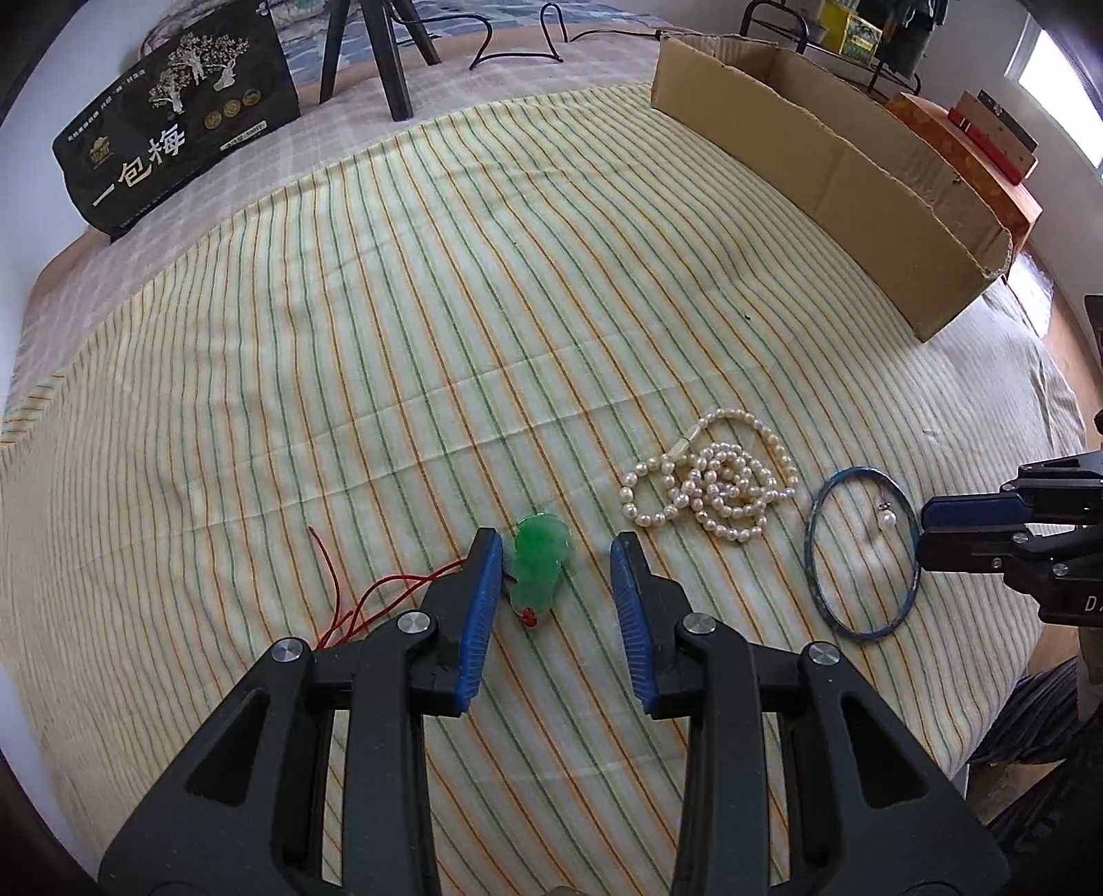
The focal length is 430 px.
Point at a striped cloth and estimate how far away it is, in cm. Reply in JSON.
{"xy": [414, 310], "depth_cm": 15.6}
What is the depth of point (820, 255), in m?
0.18
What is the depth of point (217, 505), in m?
0.12
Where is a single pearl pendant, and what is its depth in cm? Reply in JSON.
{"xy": [886, 519], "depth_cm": 13.0}
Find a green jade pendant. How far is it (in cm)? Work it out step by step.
Position in the image: (542, 560)
Opposite edges: (515, 614), (549, 514)
Apparent size = √((549 - 515)² + (614 - 514)²) = 106 px
Physical size ≈ 3.2 cm
Depth = focal length × physical size / apparent size = 430 × 3.2 / 106 = 13.0 cm
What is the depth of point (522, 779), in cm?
9.8
